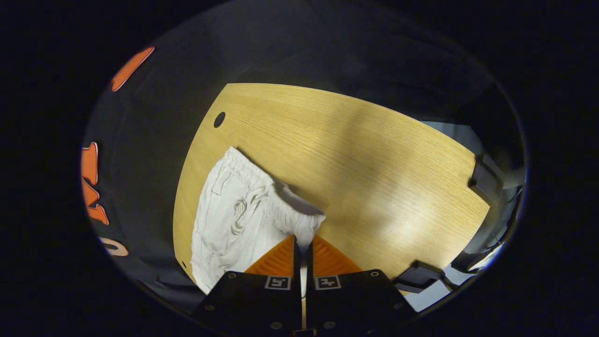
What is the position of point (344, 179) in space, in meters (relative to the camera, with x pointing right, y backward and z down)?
(0.057, -0.189, 0.010)

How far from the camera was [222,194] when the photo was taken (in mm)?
288

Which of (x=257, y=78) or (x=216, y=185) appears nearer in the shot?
(x=216, y=185)

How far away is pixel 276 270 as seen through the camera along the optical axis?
0.08 m

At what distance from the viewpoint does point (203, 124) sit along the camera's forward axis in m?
0.42

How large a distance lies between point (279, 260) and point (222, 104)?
1.601 ft

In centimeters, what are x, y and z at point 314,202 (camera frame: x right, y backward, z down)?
(1.9, -20.2, 4.8)

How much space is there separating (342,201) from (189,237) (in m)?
0.54

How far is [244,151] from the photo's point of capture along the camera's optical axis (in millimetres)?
285

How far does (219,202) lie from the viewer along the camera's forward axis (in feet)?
0.95

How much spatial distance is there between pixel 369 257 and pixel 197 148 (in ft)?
1.78

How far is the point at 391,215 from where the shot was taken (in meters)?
0.15

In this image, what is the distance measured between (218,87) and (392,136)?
55.5cm

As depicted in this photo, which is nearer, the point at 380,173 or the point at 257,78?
the point at 380,173

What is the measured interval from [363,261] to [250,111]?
39.0cm

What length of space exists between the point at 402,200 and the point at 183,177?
630mm

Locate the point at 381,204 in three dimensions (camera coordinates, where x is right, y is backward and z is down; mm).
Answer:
(99, -161, 45)

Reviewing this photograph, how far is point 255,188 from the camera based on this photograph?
9.78 inches

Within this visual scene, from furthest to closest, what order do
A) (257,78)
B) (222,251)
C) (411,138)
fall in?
(257,78), (222,251), (411,138)

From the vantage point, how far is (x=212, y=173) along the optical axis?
1.013 ft

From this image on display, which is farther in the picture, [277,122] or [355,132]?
[277,122]

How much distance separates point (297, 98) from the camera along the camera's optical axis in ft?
0.82

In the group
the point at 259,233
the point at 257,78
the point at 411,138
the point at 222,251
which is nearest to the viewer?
the point at 411,138
